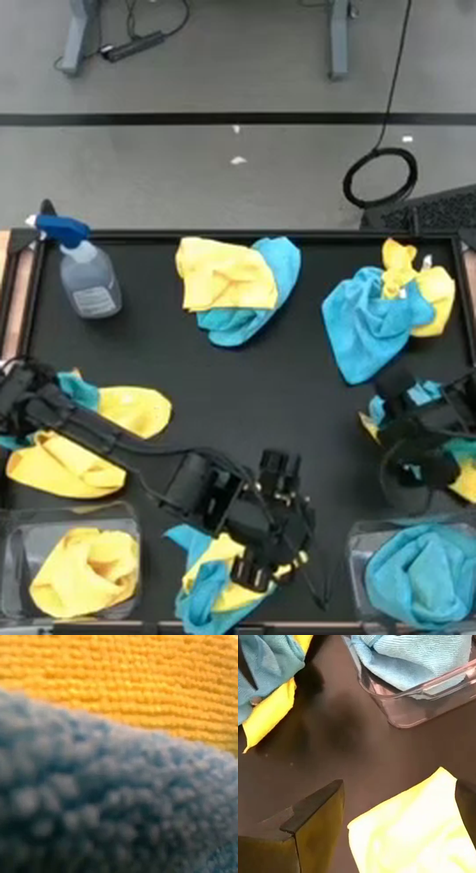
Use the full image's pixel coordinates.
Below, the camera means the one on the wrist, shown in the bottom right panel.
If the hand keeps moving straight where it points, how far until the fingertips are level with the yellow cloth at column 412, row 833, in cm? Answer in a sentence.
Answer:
Projected onto the approach axis, the distance from the fingertips to the yellow cloth at column 412, row 833 comes to 9.4 cm.
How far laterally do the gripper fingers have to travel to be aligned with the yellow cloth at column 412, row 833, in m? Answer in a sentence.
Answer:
For the fingers to line up with the yellow cloth at column 412, row 833, the hand should shift 0.024 m right.
